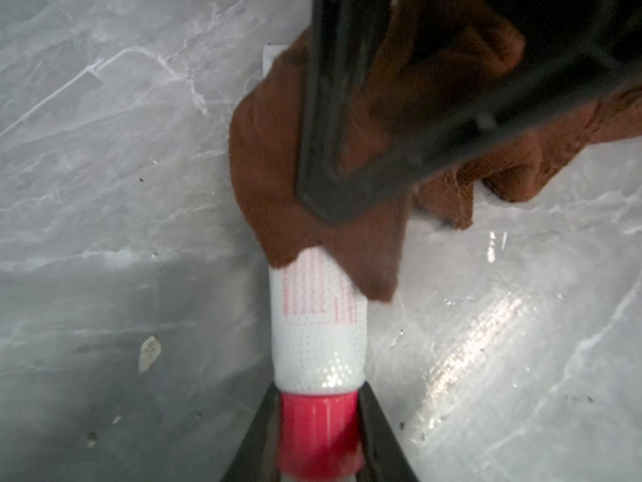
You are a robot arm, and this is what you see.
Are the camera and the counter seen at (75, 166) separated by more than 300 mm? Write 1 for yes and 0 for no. 0
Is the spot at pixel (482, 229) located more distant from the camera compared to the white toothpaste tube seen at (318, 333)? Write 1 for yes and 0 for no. 1
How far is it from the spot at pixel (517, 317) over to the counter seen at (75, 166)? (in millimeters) Around 209 mm.
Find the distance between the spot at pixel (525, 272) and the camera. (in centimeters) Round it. It's roughly 11 cm from the lens.
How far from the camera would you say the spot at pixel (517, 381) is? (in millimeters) 102 mm or so.
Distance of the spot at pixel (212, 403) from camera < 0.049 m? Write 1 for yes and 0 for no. 0
